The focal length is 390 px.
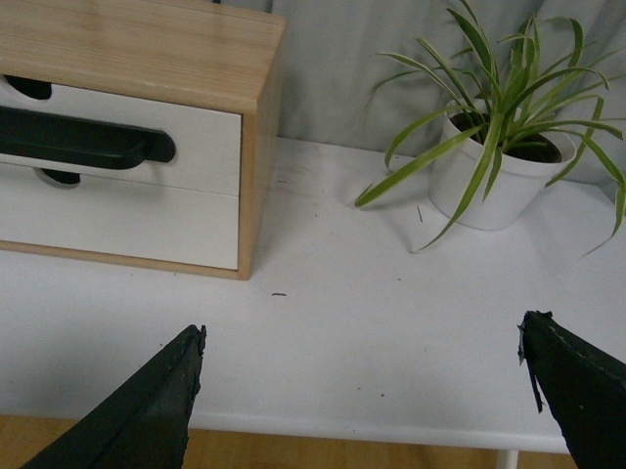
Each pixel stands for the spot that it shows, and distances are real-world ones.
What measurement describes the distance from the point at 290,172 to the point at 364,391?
0.359 m

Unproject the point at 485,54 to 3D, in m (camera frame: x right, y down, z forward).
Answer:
(0.238, -0.256, 0.535)

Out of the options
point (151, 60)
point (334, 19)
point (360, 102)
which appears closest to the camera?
point (151, 60)

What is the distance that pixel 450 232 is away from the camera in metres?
0.559

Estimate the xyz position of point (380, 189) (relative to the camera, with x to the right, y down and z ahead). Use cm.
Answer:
(8.9, -6.6, 51.3)

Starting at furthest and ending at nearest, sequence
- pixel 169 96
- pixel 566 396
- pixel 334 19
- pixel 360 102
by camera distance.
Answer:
pixel 360 102, pixel 334 19, pixel 169 96, pixel 566 396

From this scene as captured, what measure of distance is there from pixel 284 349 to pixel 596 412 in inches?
12.94

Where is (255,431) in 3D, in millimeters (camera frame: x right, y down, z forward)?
(-50, 166, 333)

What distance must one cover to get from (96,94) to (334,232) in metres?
0.317

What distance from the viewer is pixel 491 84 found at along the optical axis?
0.512 meters

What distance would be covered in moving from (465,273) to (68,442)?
49.7 centimetres

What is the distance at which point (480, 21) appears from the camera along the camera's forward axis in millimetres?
534

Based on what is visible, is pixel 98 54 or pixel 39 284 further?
pixel 39 284

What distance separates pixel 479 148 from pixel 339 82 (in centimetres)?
23.9

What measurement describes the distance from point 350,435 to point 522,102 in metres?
0.461

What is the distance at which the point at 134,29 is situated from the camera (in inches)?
14.37

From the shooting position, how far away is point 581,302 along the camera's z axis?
0.494 meters

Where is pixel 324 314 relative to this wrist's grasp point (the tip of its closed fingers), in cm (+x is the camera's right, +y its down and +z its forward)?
(0.4, 5.9, 32.3)

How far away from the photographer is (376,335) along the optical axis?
0.413 meters

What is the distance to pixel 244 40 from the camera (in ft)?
1.293

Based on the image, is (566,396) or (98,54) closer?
(566,396)

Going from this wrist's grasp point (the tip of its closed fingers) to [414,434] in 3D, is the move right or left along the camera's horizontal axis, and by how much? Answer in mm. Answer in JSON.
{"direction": "right", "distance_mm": 81}

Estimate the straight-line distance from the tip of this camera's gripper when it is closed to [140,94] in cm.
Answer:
26.8

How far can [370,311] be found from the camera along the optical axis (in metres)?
0.436

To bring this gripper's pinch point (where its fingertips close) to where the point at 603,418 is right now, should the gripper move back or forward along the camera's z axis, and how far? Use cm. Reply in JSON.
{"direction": "back", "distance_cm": 2.5}

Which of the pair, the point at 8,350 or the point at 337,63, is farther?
the point at 337,63

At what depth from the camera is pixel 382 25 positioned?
539 mm
